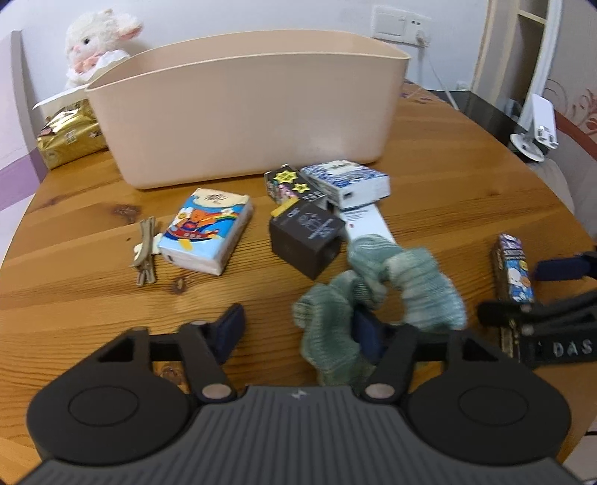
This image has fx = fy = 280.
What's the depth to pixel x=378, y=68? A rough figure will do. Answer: About 18cm
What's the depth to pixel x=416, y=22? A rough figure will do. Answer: About 48cm
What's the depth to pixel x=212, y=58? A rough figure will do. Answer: About 30cm
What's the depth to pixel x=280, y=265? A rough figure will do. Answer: About 20cm
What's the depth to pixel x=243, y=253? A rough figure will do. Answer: About 20cm
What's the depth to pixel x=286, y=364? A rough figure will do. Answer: About 15cm
